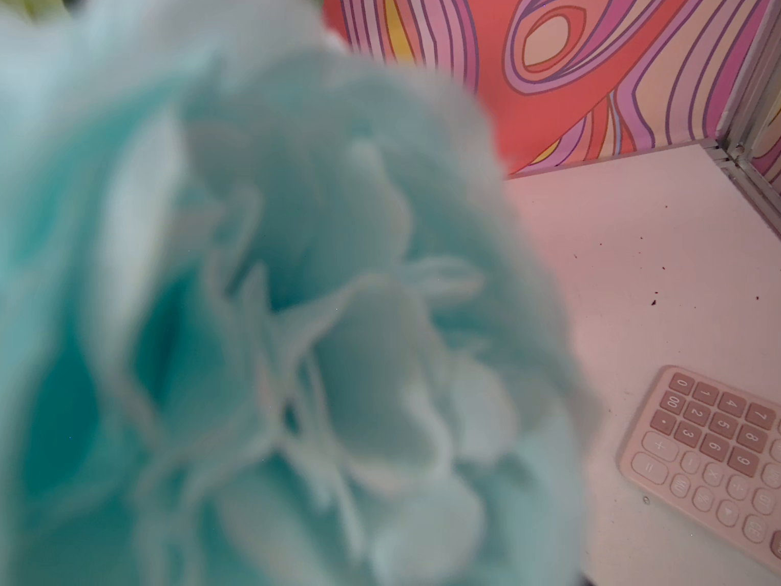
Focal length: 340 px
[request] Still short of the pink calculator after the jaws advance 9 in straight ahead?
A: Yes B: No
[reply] B
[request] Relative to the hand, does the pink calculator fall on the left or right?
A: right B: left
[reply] A
